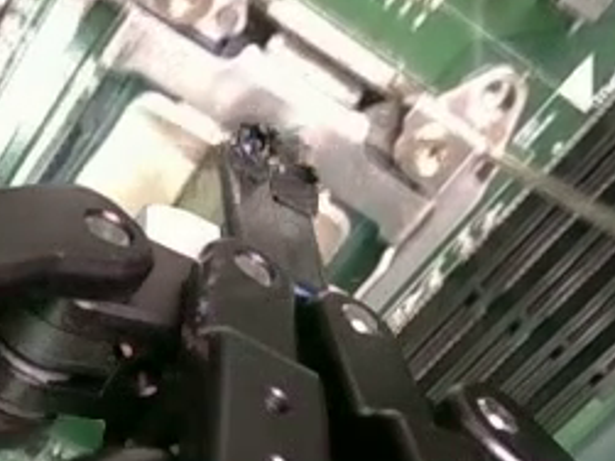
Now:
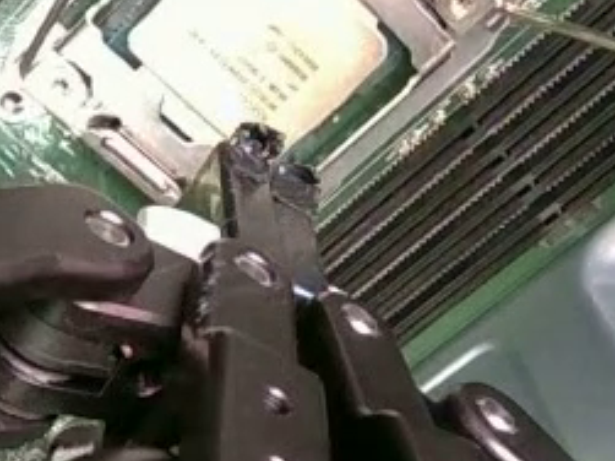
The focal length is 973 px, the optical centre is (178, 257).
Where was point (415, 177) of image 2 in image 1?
[416, 355]
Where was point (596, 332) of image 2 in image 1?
out of view
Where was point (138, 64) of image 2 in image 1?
hidden
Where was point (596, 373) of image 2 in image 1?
out of view
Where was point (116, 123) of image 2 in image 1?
hidden
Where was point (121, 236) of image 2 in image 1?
on the gripper
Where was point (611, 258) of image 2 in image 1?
out of view
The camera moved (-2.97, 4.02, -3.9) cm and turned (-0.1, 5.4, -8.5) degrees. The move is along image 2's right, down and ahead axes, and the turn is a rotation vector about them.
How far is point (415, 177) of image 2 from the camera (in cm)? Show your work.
In image 1: (416, 355)
Lens distortion: small
With the camera's turn undone = (416, 355) rotated by (0.1, -5.4, 8.5) degrees = (304, 378)
Parallax in y = 378 - 177 = 201 px
Pixels from centre = 378 - 257 = 121 px
Depth = (focal length * move down - pixels from centre * move ahead) / parallax = (973 * 4.02 - 121 * (-3.9)) / 201 = (3911.46 - (-471.9)) / 201 = 4383.36 / 201 = 21.8 cm
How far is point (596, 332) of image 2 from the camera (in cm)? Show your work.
In image 1: out of view, so can't triangulate
Depth ~ 20.9 cm
